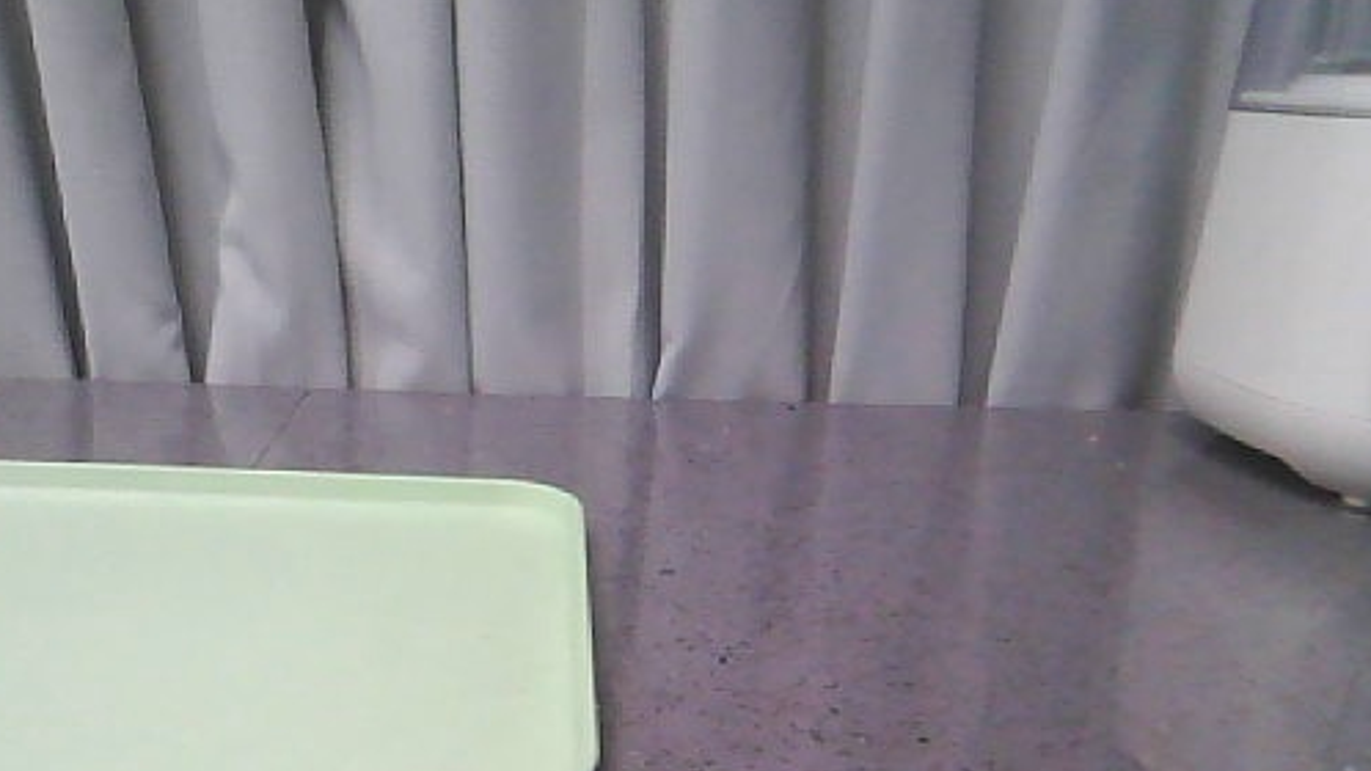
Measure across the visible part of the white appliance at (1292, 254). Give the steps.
Real size: about 15.0 cm
Opposite edges: (1292, 111), (1292, 469)
Apparent size = 469 - 111 = 358 px
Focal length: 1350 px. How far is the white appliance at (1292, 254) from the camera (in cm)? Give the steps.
Distance = focal length * real size / apparent size = 1350 * 15.0 / 358 = 56.6 cm
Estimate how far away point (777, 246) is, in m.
0.717
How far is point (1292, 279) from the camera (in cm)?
57.5
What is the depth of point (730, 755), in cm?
36.3
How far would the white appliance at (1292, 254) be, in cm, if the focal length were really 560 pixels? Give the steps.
Distance = focal length * real size / apparent size = 560 * 15.0 / 358 = 23.5 cm
